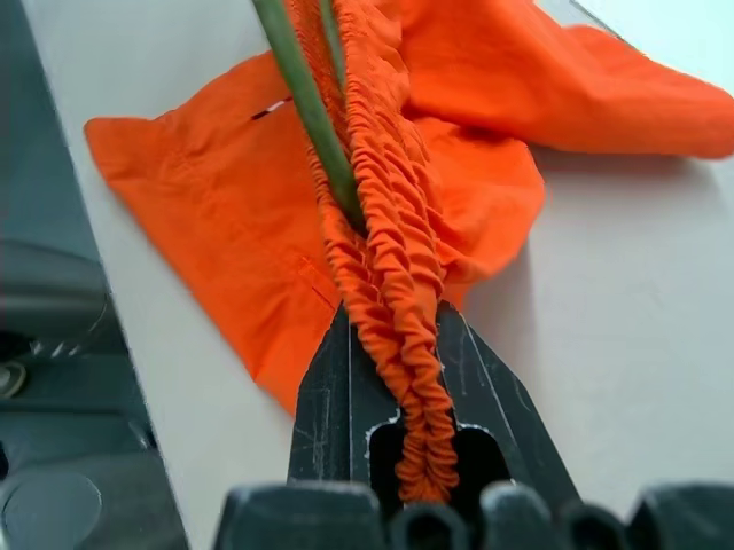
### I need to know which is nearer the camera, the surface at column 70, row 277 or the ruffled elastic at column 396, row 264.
ruffled elastic at column 396, row 264

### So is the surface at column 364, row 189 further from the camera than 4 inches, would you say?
No.

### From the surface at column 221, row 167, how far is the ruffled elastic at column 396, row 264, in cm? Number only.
19.3

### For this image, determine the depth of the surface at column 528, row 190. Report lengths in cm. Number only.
18.2

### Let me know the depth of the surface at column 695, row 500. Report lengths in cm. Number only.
4.7

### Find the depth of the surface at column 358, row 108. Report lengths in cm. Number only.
8.5

